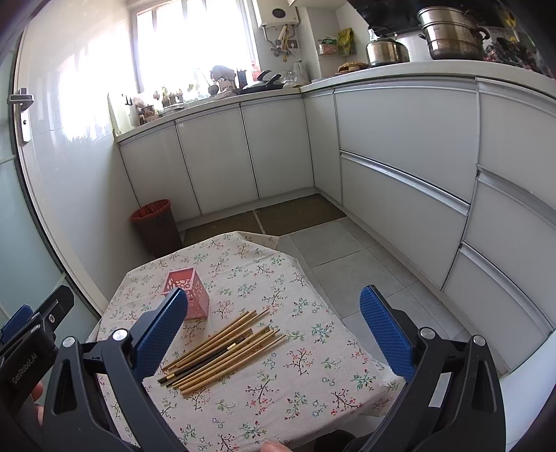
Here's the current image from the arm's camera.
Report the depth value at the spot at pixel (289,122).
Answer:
Approximately 1232 millimetres
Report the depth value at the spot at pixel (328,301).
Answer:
Approximately 751 millimetres
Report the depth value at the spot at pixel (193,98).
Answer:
Approximately 1490 millimetres
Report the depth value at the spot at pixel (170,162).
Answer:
Approximately 1164 millimetres
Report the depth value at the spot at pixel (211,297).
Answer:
Approximately 510 millimetres
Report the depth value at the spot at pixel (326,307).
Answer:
Approximately 440 millimetres
